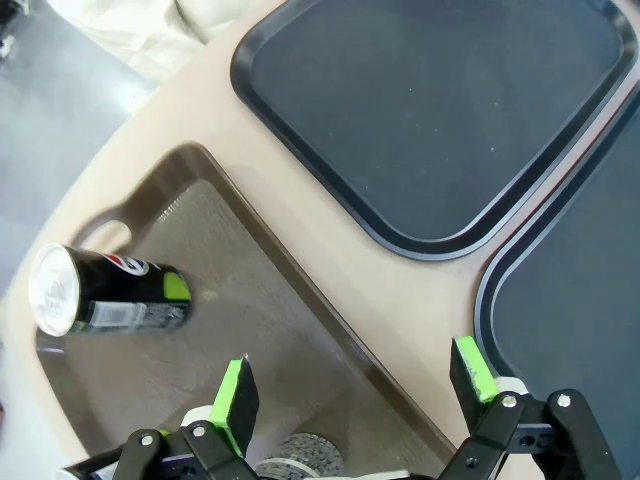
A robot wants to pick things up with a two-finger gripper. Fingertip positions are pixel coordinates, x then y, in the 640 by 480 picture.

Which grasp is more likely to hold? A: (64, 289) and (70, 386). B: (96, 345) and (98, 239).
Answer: B

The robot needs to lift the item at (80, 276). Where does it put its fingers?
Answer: [[89, 233], [90, 350]]

